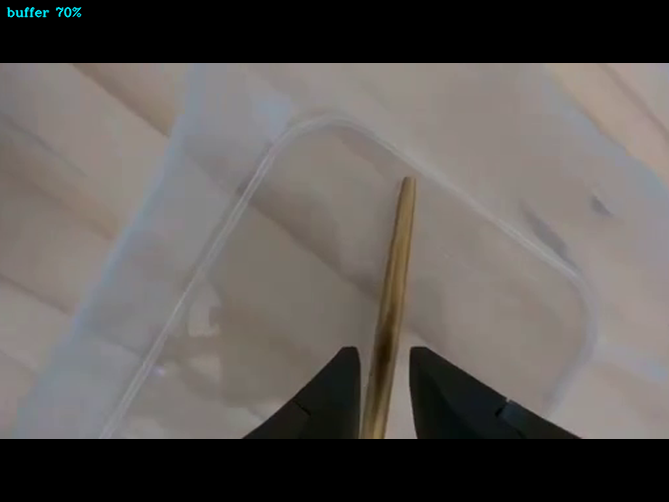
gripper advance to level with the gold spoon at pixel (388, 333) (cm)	2
